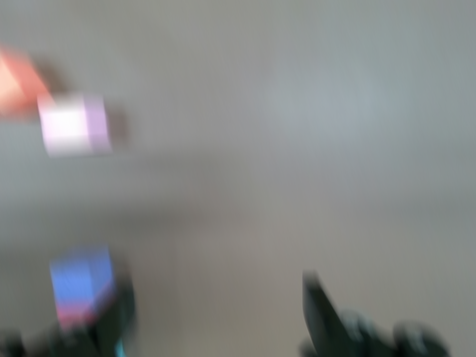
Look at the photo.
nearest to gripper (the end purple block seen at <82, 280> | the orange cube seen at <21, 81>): The end purple block
